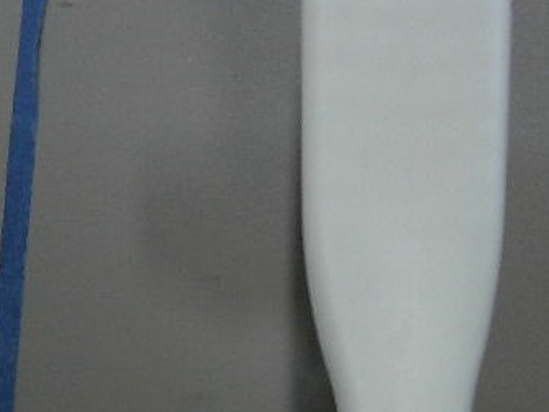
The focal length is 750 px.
the spot at pixel (217, 121) depth estimate:
0.268 meters
the spot at pixel (15, 160) depth:
0.279 meters
greater camera distance (the spot at pixel (494, 276), the spot at pixel (527, 407)):
the spot at pixel (527, 407)
camera range to the spot at pixel (227, 269):
0.267 meters
the spot at pixel (157, 339) depth value:
0.271 meters
true distance the spot at pixel (494, 276) to the spot at pixel (15, 160):
0.205 meters
